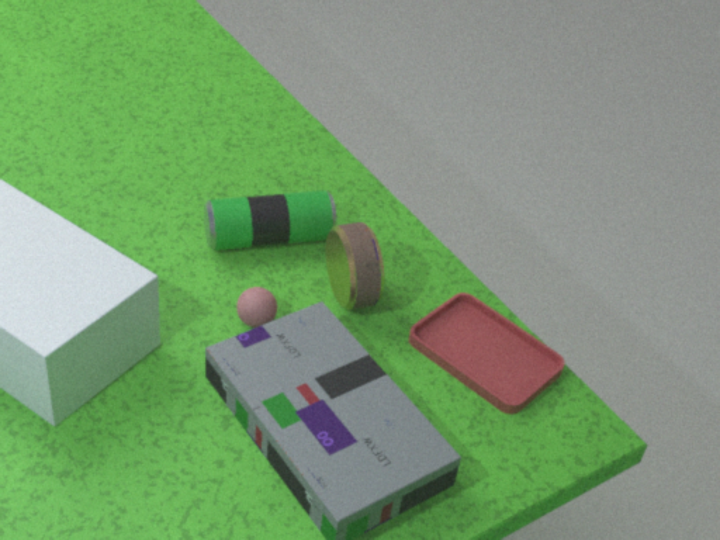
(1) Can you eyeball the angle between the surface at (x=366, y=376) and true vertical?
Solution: 90°.
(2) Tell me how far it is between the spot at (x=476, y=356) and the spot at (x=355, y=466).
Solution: 0.213 m.
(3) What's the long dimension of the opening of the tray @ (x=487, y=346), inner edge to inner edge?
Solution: 0.128 m.
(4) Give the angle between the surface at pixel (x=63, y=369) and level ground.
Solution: 90°.
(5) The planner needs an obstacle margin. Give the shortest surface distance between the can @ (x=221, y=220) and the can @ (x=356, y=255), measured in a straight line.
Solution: 0.033 m.
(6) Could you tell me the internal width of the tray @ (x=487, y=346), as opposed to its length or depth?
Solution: 0.085 m.
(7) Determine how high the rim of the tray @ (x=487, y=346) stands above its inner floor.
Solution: 0.010 m.
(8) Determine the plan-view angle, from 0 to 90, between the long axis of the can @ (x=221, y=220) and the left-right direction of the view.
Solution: 15°.
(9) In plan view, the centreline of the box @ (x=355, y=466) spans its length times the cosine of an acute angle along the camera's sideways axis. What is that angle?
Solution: 55°.
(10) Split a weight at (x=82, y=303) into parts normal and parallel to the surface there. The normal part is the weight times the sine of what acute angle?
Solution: 90°.
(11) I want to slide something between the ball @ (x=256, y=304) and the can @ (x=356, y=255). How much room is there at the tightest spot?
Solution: 0.066 m.
